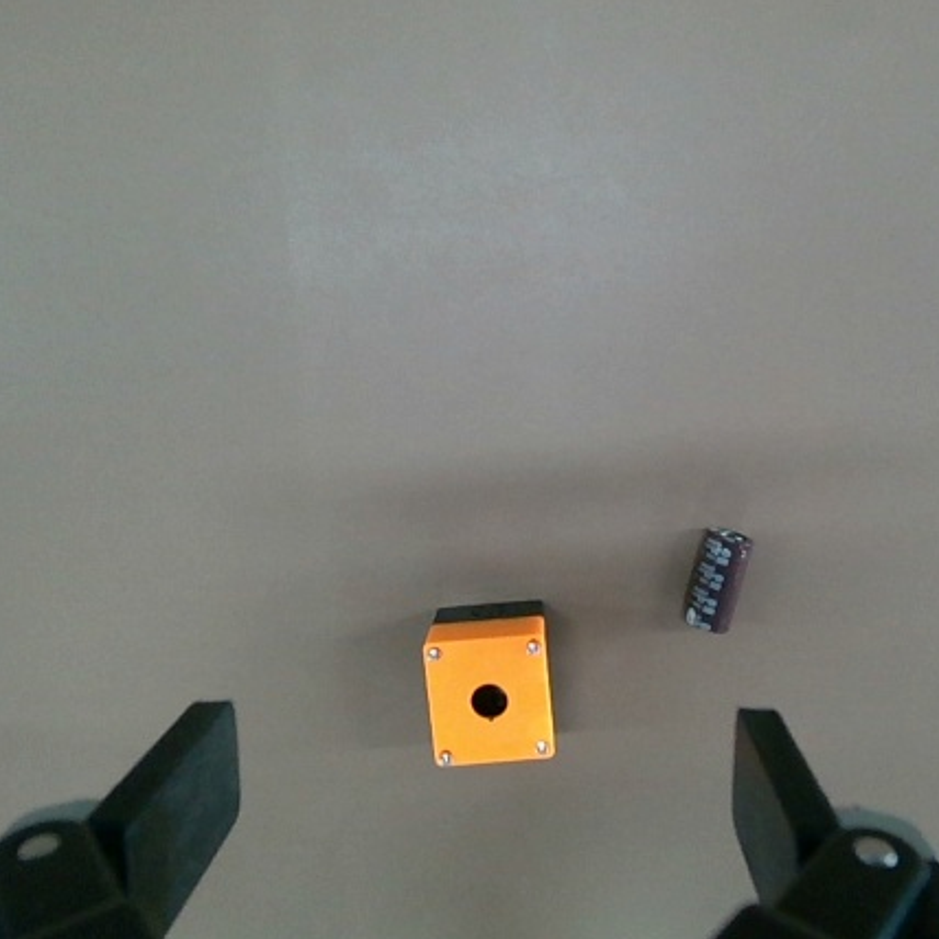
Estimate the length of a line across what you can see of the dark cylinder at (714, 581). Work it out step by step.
True span ≈ 6.6 cm
Edge pixels: (702, 627), (730, 528)
Span in the image = √((730 − 702)² + (627 − 528)²) = 103 px
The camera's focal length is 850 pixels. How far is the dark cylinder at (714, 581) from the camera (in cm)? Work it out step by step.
Distance from the camera = focal length × true span / span in the image = 850 × 6.6 / 103 = 54.5 cm
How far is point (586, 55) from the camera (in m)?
0.522
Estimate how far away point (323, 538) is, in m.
0.556
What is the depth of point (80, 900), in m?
0.103
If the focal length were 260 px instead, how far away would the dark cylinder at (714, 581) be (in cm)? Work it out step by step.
Distance from the camera = focal length × true span / span in the image = 260 × 6.6 / 103 = 16.7 cm
